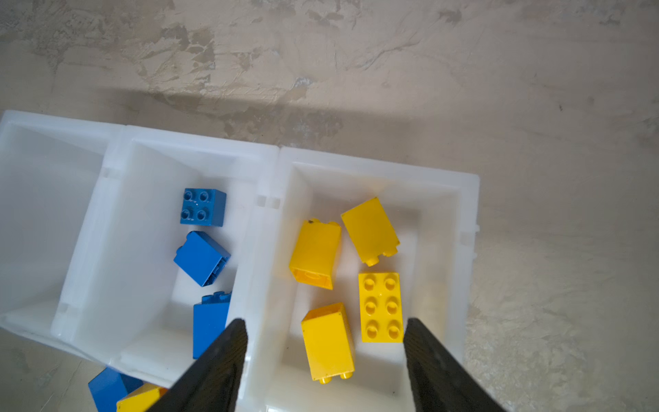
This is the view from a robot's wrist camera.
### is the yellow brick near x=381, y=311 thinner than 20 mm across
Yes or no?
No.

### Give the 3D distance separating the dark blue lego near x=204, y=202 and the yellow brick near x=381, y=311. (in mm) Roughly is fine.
175

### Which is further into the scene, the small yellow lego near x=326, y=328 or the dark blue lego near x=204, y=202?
dark blue lego

